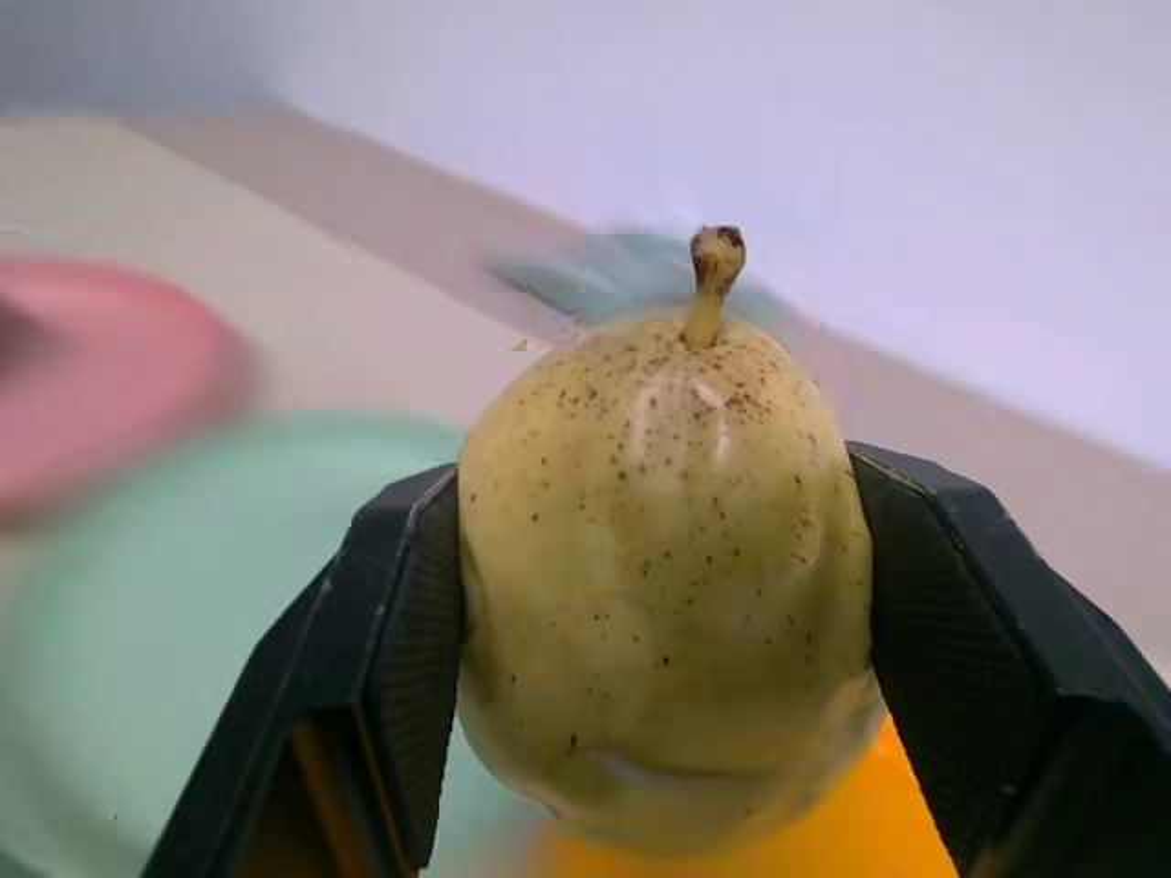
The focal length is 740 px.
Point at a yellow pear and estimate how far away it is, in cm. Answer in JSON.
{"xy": [668, 569], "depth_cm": 7.4}
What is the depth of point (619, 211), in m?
0.603
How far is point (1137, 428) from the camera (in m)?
0.452
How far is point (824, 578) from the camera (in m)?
0.079
